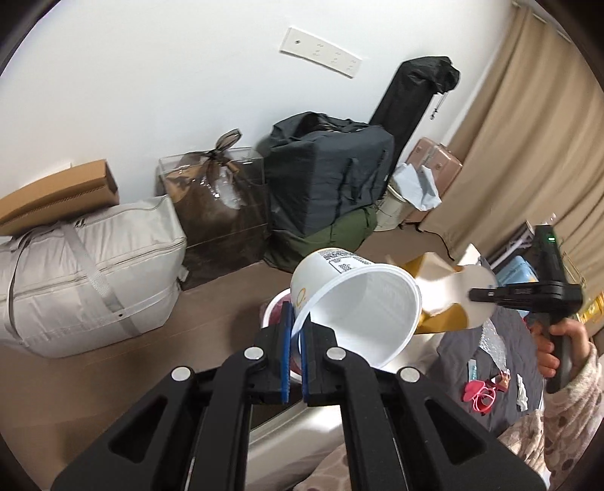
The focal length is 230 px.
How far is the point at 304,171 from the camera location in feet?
2.062

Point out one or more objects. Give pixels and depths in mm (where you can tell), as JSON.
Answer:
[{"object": "flat cardboard box", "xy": [57, 193]}, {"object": "white plastic cup", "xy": [359, 302], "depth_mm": 142}]

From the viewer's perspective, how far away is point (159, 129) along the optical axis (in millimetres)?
478

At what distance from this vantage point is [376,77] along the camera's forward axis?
71.6 cm

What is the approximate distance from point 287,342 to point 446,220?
6.669ft

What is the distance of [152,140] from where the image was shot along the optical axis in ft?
1.602

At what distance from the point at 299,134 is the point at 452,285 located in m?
0.570

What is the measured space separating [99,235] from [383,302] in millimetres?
507

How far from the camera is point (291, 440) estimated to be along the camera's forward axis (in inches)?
8.18

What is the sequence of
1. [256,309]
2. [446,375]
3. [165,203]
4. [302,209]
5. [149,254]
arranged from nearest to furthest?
[446,375]
[149,254]
[165,203]
[302,209]
[256,309]

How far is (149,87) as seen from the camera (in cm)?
36.7

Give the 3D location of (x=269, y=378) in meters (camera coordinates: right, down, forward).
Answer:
(-0.010, 0.041, 0.069)

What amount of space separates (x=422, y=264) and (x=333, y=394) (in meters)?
0.247

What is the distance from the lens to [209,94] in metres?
0.489

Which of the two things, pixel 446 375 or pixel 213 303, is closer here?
pixel 446 375

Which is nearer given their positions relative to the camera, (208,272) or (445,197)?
(208,272)

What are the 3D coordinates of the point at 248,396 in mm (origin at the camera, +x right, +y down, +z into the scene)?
(-15, 44, 61)

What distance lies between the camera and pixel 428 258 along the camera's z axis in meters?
0.262
